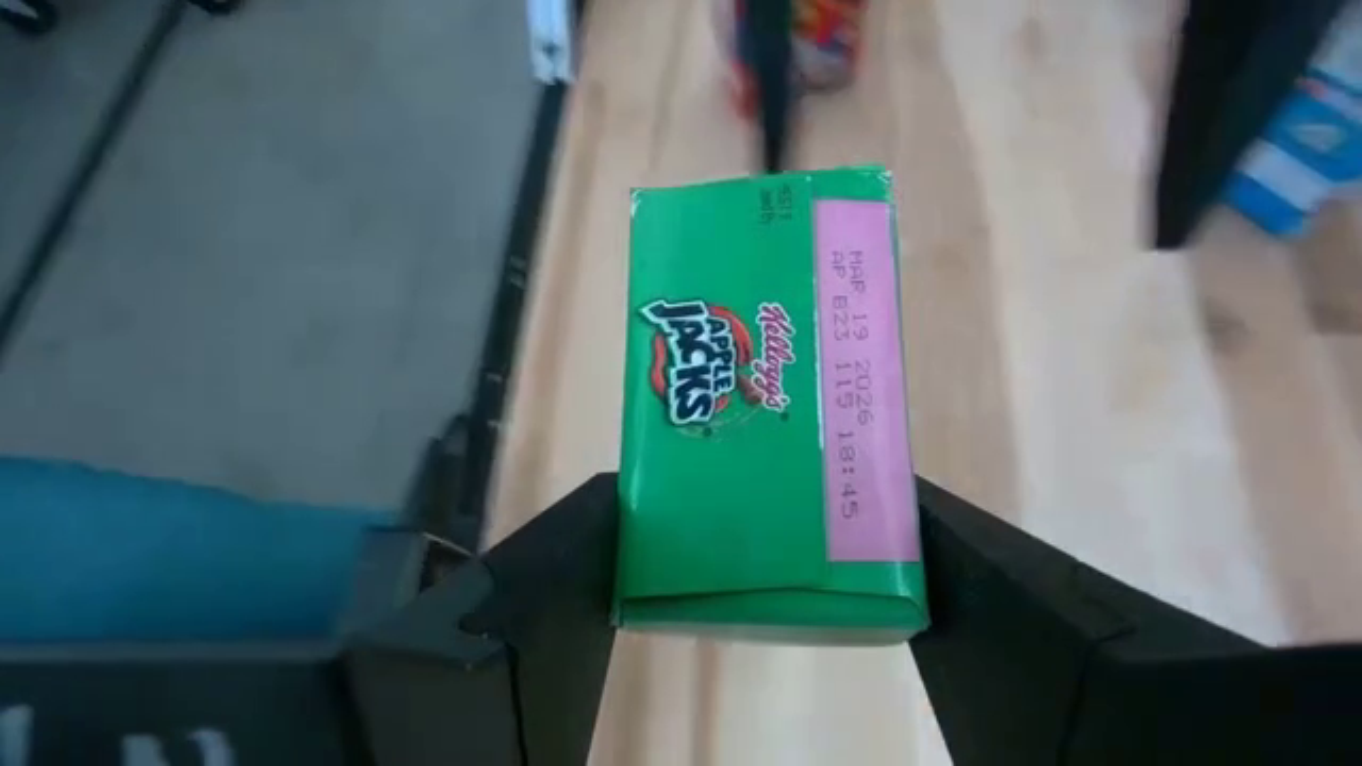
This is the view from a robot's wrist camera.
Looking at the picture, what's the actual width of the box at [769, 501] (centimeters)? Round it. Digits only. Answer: 4
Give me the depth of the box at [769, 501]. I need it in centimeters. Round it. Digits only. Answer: 9
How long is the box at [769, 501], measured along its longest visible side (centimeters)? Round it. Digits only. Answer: 7
